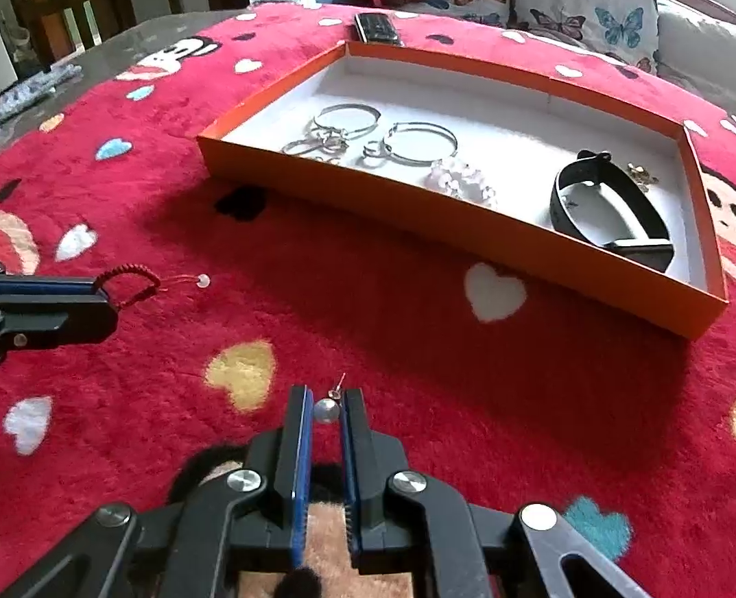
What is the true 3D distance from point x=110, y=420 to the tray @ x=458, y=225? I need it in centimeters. 17.1
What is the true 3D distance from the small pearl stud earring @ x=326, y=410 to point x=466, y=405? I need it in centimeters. 5.5
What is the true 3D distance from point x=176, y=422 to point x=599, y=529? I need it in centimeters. 16.1
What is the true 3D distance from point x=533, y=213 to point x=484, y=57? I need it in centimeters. 25.2
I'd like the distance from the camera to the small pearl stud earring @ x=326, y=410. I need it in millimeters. 125
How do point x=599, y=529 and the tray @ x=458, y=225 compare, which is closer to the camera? point x=599, y=529
